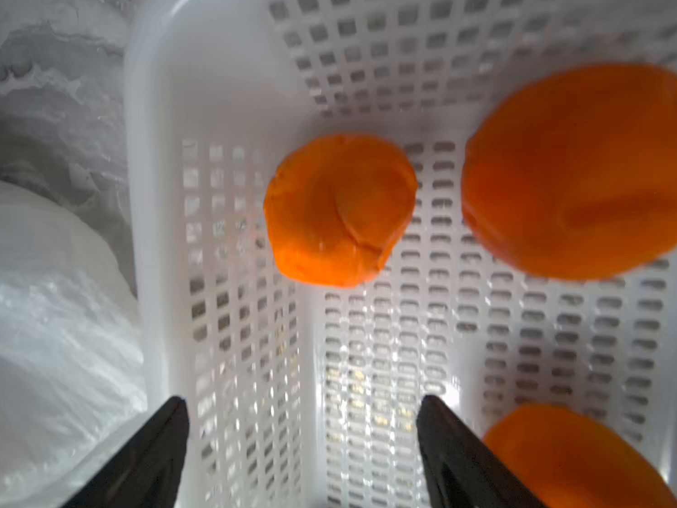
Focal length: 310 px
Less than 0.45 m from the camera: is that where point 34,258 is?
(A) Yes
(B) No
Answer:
(A) Yes
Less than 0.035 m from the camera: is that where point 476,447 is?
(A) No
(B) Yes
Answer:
(A) No
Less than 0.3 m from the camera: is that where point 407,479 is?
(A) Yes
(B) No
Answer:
(A) Yes
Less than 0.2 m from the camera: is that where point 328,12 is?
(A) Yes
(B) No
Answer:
(A) Yes
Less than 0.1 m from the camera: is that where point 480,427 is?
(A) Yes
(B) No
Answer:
(B) No
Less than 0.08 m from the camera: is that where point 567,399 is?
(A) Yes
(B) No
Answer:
(B) No
